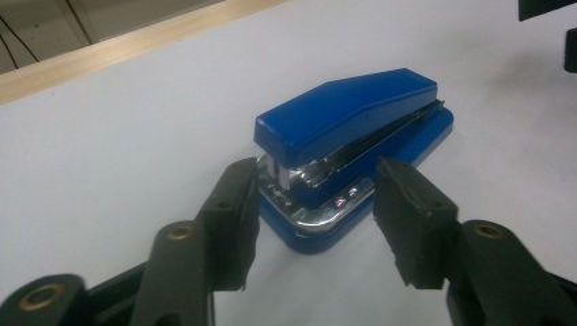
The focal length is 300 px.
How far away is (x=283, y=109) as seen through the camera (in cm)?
11.7

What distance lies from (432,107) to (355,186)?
7.7cm

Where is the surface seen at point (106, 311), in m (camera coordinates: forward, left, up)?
(0.063, 0.039, -0.032)

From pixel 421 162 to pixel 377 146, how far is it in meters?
0.037

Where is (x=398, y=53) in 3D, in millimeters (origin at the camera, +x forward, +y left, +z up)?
(255, -94, 95)

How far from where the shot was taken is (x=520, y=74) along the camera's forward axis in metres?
0.232

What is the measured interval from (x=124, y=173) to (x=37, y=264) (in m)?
0.059

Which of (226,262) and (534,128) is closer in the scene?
(226,262)

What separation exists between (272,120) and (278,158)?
1.5 cm

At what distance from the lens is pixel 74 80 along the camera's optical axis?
236mm

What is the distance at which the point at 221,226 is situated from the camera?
0.241 feet

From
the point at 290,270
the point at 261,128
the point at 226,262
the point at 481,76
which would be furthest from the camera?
the point at 481,76

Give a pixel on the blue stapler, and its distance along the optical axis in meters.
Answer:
(353,139), 0.131 meters

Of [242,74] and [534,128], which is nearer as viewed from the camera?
[534,128]

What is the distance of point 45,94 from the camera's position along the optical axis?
225 millimetres

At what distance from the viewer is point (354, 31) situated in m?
0.281

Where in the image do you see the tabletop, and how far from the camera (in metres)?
(102, 148), 0.187 metres

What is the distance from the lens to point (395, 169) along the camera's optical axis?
89 mm

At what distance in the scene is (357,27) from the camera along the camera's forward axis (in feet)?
0.940
